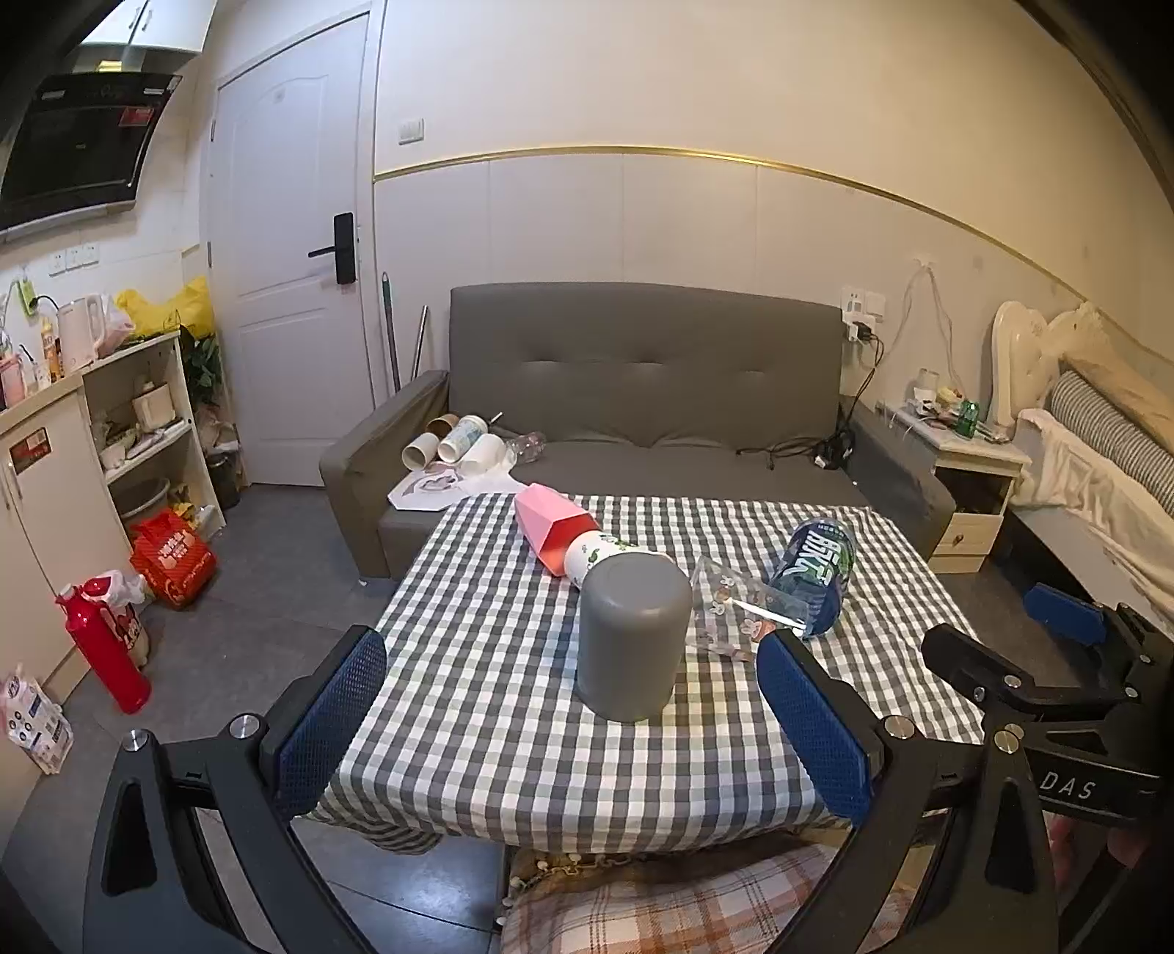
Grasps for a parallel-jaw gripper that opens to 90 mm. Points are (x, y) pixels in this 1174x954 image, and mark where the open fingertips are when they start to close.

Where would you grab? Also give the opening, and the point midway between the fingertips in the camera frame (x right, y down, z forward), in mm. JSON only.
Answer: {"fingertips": [[564, 612], [704, 627]], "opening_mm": 87, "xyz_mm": [39, 72, 268]}

